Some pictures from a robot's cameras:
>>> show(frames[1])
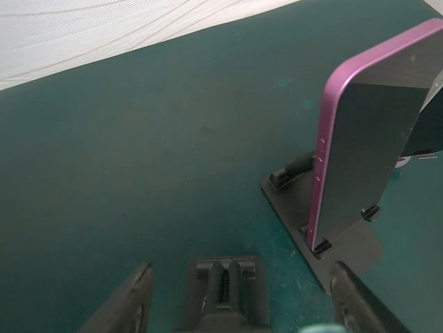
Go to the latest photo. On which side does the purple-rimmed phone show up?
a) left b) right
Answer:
b
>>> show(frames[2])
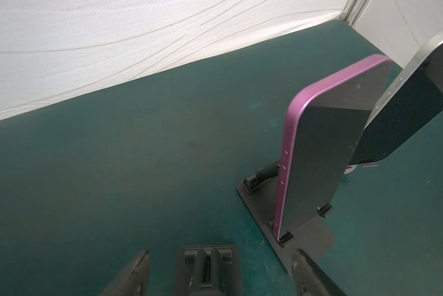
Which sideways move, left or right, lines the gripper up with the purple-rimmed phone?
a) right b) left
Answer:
a
